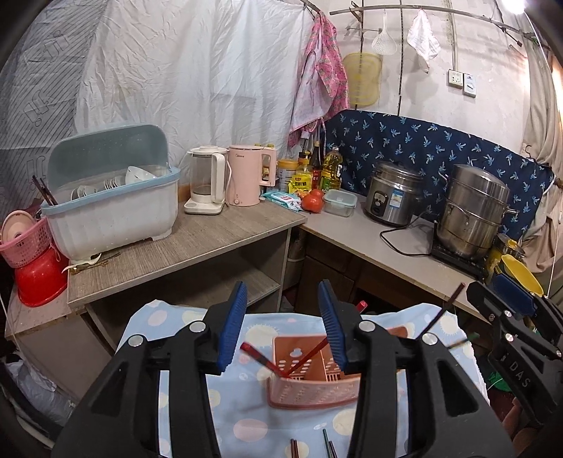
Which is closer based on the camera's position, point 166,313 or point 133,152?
point 166,313

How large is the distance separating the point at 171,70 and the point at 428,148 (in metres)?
1.21

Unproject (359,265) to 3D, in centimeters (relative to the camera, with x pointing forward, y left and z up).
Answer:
(80.8, -30.5, -14.3)

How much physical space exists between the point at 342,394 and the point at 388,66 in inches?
59.82

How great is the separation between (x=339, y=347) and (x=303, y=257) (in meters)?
0.96

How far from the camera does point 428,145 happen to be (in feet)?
2.86

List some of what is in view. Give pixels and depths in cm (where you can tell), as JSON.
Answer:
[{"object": "rice cooker", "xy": [391, 197], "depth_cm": 83.4}, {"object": "L-shaped counter", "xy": [197, 242], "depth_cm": 57.0}, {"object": "pink slotted utensil basket", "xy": [312, 387], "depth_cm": 19.8}, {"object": "blue dotted cloth", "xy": [225, 404], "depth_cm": 24.7}, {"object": "steel steamer pot", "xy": [472, 215]}, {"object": "dish rack", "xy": [112, 208], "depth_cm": 39.4}]

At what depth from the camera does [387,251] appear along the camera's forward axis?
701 millimetres

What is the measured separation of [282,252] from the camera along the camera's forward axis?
906 millimetres

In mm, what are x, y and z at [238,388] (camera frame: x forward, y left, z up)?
(277, 71, -260)

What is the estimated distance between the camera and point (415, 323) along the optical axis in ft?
1.32

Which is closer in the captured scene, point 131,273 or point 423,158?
point 131,273

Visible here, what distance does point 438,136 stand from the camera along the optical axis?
813 millimetres

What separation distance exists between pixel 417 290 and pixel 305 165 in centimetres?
74.3

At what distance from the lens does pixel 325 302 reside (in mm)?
103

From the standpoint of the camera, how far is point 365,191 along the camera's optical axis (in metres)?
1.27

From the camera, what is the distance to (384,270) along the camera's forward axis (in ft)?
2.29

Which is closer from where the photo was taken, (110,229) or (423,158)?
(110,229)
